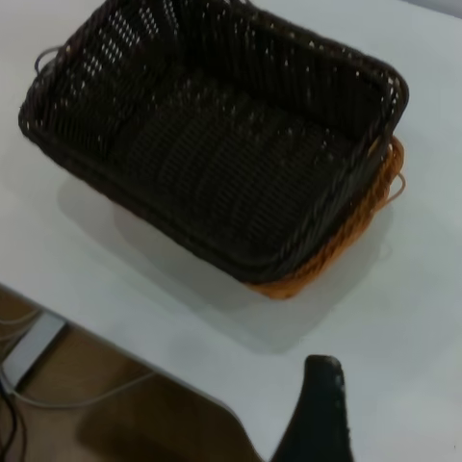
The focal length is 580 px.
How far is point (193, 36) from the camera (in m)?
0.586
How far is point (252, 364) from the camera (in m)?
0.511
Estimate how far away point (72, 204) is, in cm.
61.3
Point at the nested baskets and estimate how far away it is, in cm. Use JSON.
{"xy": [221, 154], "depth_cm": 58.1}
